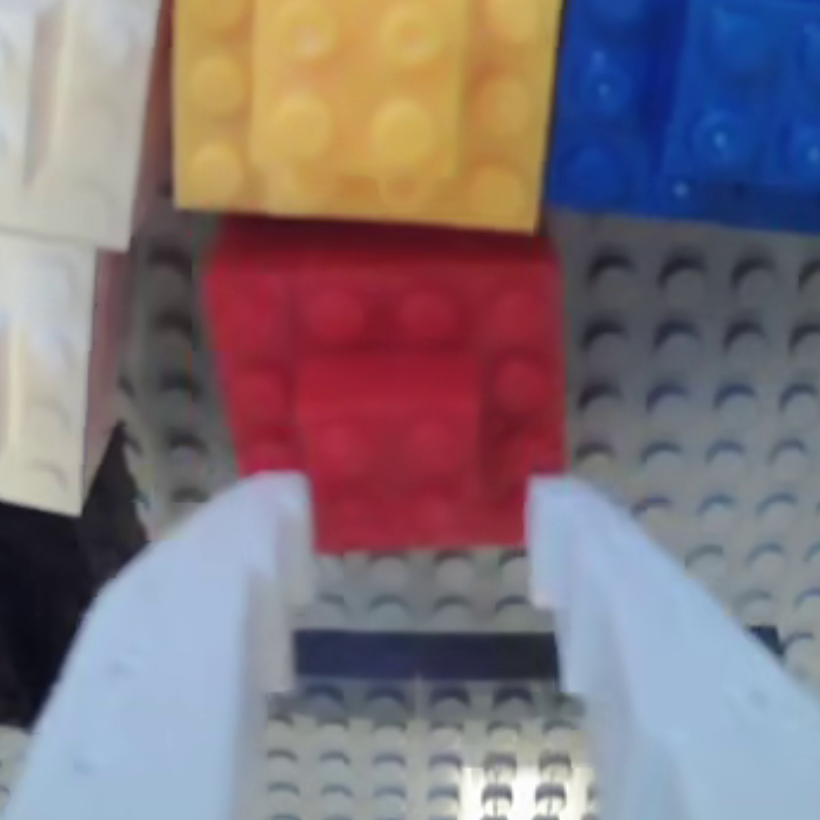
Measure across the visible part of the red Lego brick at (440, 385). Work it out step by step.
True size ≈ 3.2 cm
Edge pixels: (221, 385), (562, 385)
Size in the image = 562 − 221 = 341 px
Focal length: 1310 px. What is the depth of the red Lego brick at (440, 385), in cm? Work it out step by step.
Depth = focal length × true size / size in the image = 1310 × 3.2 / 341 = 12.3 cm
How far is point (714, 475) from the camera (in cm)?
15.2
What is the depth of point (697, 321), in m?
0.144
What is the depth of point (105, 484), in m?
0.145
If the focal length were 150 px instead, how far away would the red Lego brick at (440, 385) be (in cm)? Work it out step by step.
Depth = focal length × true size / size in the image = 150 × 3.2 / 341 = 1.4 cm
